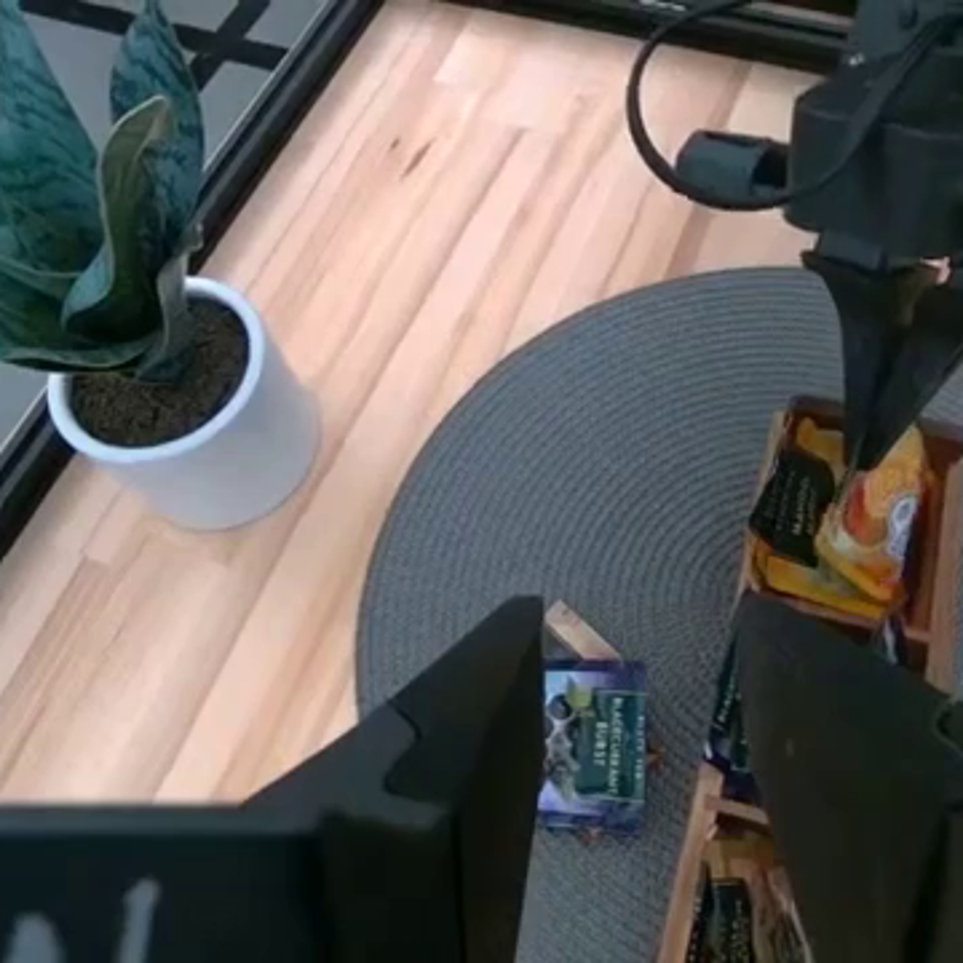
Fingertips to the potted plant: how far (inches)? -> 11.1 inches.
